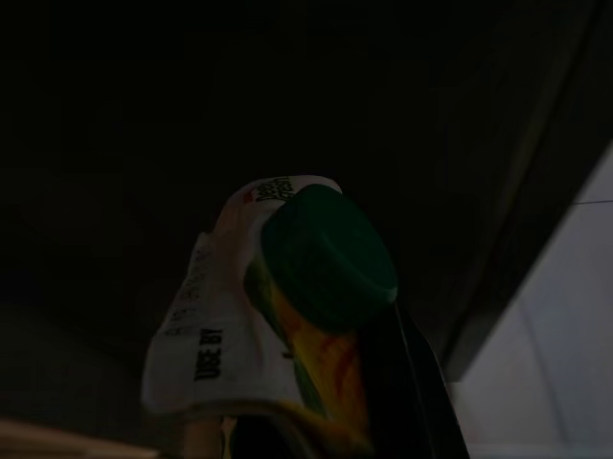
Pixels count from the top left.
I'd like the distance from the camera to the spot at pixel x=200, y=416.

about 7.9 cm

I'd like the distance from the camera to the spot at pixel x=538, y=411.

about 66.4 cm

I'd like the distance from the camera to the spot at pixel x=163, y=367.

about 8.6 cm

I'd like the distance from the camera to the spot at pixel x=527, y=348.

about 72.8 cm

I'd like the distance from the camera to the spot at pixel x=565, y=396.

about 67.1 cm

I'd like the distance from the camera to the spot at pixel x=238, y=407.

about 7.8 cm

